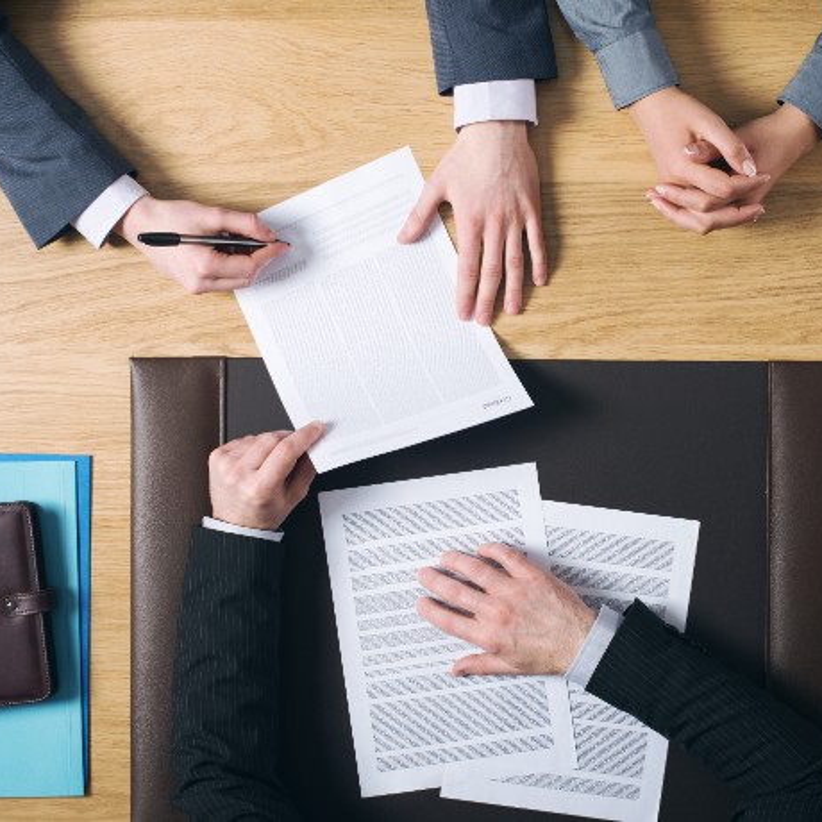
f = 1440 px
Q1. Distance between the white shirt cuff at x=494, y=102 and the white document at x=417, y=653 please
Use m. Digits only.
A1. 0.5

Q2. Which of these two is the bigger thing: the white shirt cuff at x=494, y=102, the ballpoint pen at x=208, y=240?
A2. ballpoint pen

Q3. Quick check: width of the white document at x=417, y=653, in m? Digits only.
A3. 0.2

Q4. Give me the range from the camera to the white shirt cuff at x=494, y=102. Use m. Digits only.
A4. 1.4

